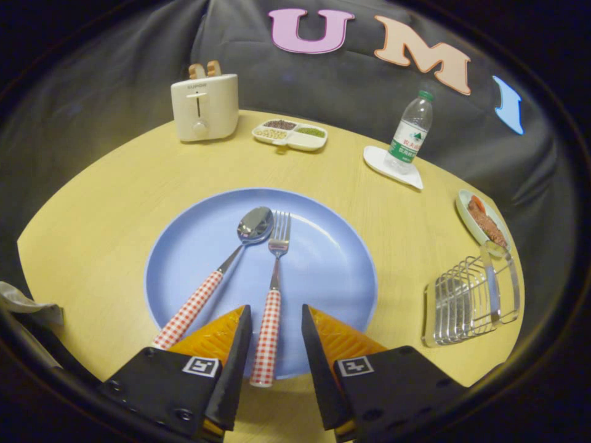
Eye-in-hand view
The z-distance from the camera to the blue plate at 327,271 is 0.197 m.
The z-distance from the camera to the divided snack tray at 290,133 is 0.402 m.
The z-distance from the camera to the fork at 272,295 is 0.156 m.
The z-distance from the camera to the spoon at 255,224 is 0.214 m.
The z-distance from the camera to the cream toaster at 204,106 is 0.294 m.
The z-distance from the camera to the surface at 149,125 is 0.572 m.
